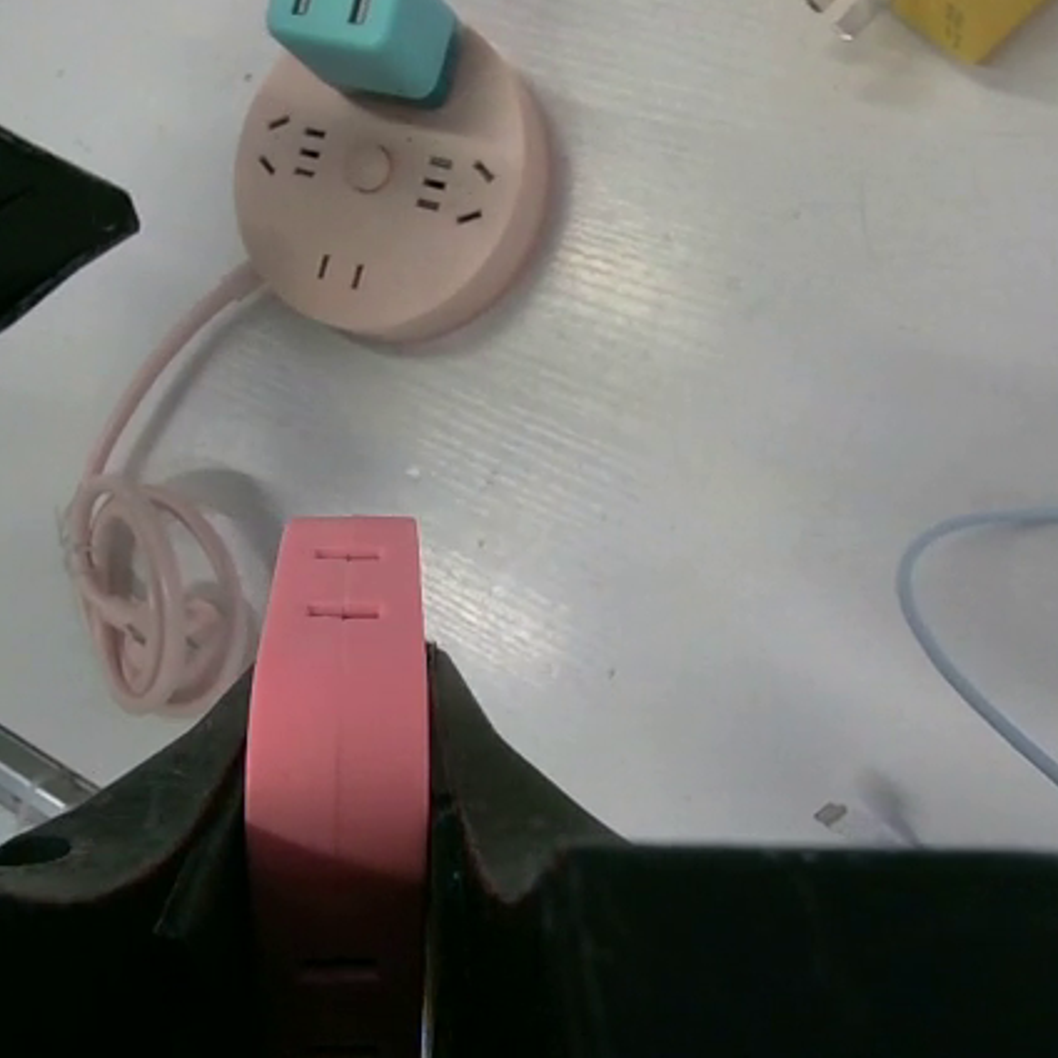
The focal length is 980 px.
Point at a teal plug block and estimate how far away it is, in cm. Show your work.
Position in the image: (358, 18)
Endpoints: (270, 5), (456, 38)
Span in pixels = sqrt((456 - 270)^2 + (38 - 5)^2) = 189 px
True span ≈ 5.4 cm
Distance from the camera = focal length * true span / span in pixels = 980 * 5.4 / 189 = 28.0 cm
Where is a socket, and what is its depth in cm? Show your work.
Position in the image: (390, 218)
Endpoints: (237, 214), (551, 171)
Span in pixels = sqrt((551 - 237)^2 + (214 - 171)^2) = 317 px
True span ≈ 10.3 cm
Distance from the camera = focal length * true span / span in pixels = 980 * 10.3 / 317 = 31.8 cm
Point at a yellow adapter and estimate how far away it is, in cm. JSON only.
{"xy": [966, 3], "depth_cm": 23.6}
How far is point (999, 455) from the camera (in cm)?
26.8
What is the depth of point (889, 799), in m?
0.28
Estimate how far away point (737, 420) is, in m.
0.29
